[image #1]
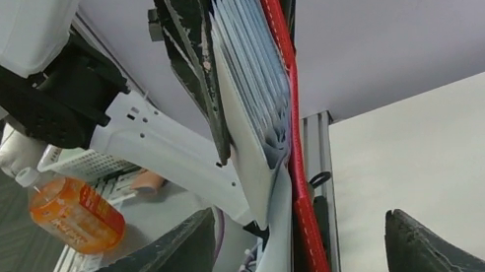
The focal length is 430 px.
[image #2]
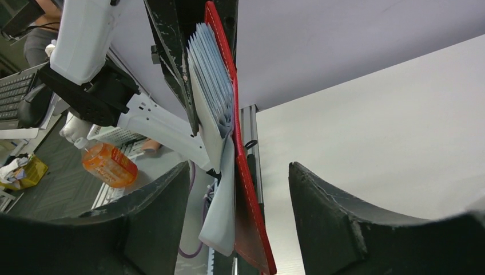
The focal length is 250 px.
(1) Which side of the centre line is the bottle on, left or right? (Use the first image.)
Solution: left
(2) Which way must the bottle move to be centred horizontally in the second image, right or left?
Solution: right
